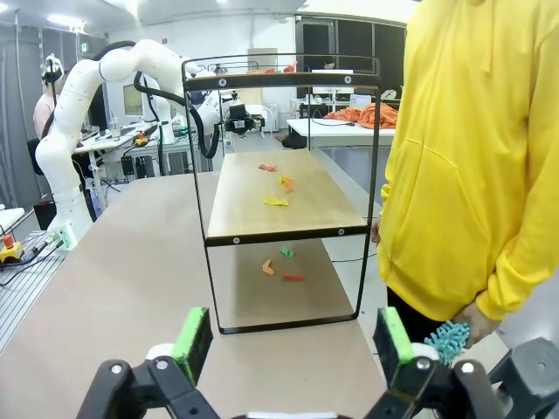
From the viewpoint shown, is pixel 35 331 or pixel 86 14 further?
pixel 86 14

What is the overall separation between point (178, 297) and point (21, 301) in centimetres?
62.5

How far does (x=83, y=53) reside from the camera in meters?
3.334

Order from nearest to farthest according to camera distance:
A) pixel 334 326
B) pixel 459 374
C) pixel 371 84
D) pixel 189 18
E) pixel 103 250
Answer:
1. pixel 459 374
2. pixel 371 84
3. pixel 334 326
4. pixel 103 250
5. pixel 189 18

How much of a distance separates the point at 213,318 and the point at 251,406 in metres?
0.177

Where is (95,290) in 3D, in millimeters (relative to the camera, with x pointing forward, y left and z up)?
(586, 371, -148)

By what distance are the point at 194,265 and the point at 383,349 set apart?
549 mm

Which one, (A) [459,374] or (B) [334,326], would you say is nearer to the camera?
(A) [459,374]

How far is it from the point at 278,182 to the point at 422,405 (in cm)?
48.1

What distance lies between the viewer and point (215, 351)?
412mm

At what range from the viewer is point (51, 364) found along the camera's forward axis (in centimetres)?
39.6

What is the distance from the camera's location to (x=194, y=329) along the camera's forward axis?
12.0cm

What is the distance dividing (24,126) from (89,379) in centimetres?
350.2

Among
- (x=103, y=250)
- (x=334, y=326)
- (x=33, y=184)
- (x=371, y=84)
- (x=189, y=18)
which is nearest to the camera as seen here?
(x=371, y=84)

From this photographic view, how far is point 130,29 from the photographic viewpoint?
3548 millimetres

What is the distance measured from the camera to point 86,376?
1.231ft

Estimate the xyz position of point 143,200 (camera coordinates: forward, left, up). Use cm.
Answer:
(105.8, 45.4, 6.7)

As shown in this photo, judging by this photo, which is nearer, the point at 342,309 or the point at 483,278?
the point at 483,278

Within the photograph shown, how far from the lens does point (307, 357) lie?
380mm

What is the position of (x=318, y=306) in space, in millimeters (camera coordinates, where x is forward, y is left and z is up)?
(467, -69, -132)

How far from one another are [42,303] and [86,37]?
4357 millimetres

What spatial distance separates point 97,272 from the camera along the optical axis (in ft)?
2.129

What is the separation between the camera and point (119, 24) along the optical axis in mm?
3416
